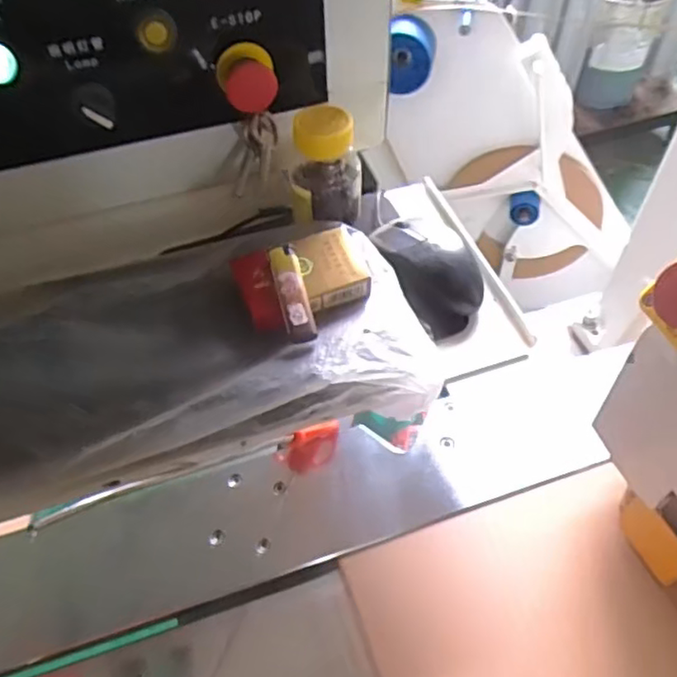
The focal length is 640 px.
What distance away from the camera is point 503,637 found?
488mm

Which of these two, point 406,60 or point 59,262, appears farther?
point 406,60

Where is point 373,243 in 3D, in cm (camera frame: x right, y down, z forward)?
(2.9, -7.8, 52.0)

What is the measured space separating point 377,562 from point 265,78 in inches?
15.66

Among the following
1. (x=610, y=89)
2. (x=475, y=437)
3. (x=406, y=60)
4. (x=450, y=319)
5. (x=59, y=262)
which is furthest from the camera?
(x=610, y=89)

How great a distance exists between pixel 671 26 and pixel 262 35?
7.098 feet

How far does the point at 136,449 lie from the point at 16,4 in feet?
1.038

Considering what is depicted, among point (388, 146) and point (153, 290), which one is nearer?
point (153, 290)

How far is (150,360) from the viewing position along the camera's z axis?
44.3 cm

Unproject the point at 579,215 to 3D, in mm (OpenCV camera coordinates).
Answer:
(567, -288, 1494)

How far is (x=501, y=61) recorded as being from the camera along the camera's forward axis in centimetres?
130.1

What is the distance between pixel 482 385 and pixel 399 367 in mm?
726

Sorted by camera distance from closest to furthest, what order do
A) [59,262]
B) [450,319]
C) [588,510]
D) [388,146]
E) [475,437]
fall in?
[450,319] < [588,510] < [59,262] < [475,437] < [388,146]

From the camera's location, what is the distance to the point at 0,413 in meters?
0.395

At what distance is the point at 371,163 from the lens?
1543 mm

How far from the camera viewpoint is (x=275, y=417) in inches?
17.08

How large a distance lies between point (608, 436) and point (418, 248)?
0.716 feet

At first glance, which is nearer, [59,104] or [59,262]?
[59,104]

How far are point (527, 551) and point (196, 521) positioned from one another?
28.0 cm

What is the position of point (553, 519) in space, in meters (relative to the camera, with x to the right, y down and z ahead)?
(0.183, 0.154, 0.541)

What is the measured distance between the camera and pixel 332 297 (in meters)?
0.469

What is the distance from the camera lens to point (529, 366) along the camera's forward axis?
1113 millimetres

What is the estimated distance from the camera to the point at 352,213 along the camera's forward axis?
1.801 feet
